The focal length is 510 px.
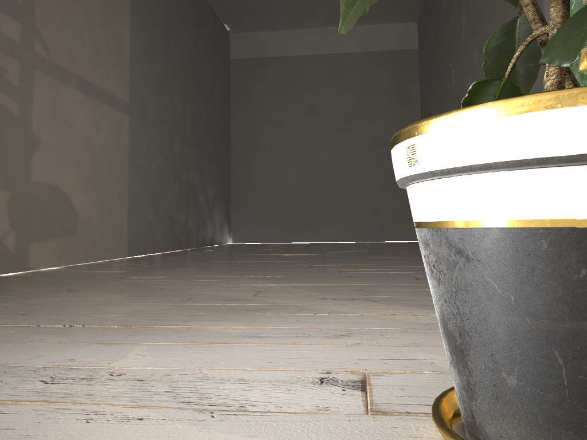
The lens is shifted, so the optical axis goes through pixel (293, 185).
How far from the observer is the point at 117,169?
12.0 ft

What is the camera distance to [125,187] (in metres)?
3.79

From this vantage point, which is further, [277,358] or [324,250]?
[324,250]

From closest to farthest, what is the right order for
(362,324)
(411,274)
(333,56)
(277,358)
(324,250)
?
(277,358) < (362,324) < (411,274) < (324,250) < (333,56)

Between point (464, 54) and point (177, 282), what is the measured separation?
10.5 ft

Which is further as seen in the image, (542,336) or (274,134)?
(274,134)

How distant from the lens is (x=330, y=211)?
6.91 meters

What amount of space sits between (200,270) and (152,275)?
29cm

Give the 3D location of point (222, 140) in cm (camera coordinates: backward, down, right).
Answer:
(-668, -59, -94)

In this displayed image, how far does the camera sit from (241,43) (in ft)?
23.8

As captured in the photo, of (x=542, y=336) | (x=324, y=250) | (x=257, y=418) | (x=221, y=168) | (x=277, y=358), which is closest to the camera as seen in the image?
(x=542, y=336)

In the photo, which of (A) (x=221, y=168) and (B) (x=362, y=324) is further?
(A) (x=221, y=168)

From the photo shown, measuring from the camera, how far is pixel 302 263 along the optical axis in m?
2.93

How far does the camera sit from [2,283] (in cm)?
207

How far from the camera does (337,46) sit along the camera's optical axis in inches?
279

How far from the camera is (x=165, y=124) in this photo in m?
4.67

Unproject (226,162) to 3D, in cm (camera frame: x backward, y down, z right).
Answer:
(-687, -31, -91)

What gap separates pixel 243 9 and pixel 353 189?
109 inches

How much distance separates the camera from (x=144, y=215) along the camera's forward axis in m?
4.13

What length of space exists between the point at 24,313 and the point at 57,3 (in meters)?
2.27

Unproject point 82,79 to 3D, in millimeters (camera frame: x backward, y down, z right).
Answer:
(-3223, -670, -1342)

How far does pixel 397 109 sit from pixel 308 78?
4.28ft

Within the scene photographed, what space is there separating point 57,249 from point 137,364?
7.87ft
